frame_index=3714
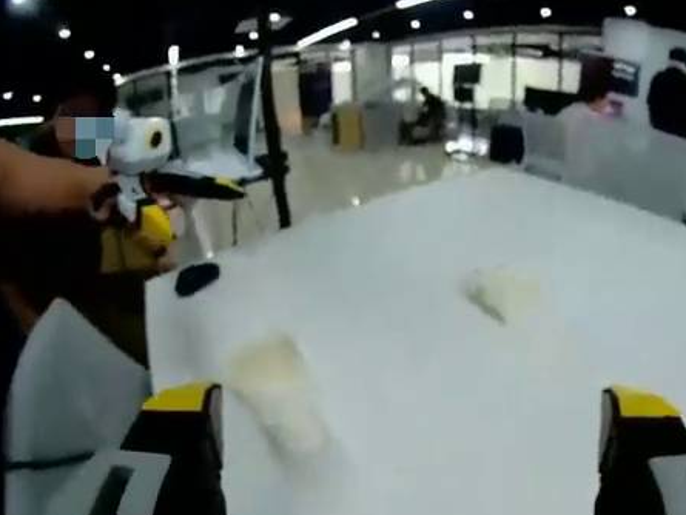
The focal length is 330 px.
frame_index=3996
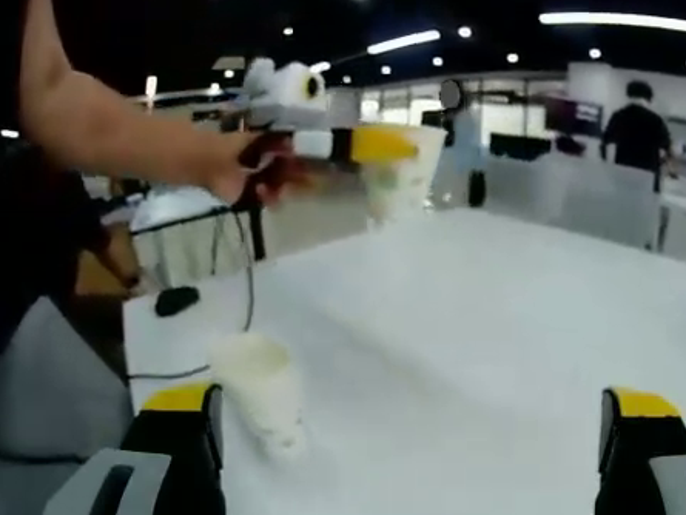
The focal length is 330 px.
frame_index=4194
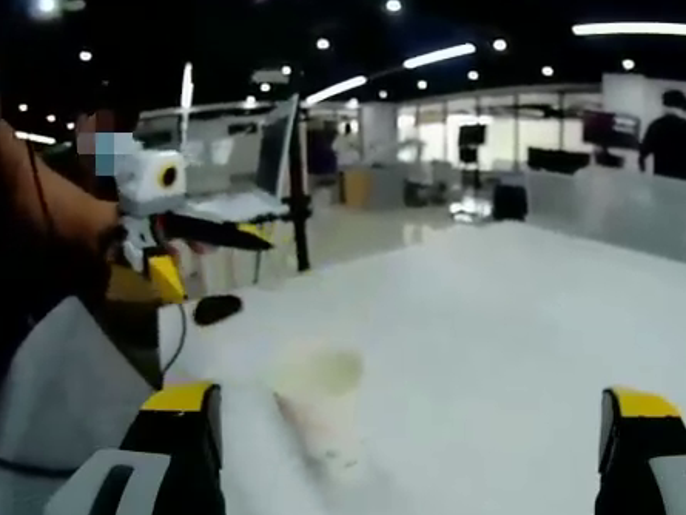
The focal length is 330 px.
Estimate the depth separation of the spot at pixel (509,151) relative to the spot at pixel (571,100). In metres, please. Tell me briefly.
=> About 1.044 meters further away.
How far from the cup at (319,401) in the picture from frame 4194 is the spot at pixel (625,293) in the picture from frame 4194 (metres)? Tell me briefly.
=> Looks like 0.653 meters.
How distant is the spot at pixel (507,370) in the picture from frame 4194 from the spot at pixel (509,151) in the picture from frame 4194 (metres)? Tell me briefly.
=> Close to 5.777 meters.
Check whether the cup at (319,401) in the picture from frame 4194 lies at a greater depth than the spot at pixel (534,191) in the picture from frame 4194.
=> No.
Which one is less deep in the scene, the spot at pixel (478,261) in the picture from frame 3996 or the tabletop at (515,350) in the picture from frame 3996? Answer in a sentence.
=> That would be the tabletop at (515,350) in the picture from frame 3996.
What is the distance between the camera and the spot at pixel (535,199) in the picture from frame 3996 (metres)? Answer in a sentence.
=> The spot at pixel (535,199) in the picture from frame 3996 sits about 1.027 meters away.
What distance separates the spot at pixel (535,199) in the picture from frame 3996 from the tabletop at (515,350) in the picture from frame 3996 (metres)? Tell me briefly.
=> 0.854 meters
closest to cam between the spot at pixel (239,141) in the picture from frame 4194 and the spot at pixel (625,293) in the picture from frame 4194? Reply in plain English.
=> Closer: the spot at pixel (625,293) in the picture from frame 4194
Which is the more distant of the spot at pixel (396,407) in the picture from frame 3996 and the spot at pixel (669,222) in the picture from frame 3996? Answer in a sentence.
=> The spot at pixel (669,222) in the picture from frame 3996 is the farther one.
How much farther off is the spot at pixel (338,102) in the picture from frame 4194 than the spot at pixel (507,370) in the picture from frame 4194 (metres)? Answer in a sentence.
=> That's about 5.668 meters.
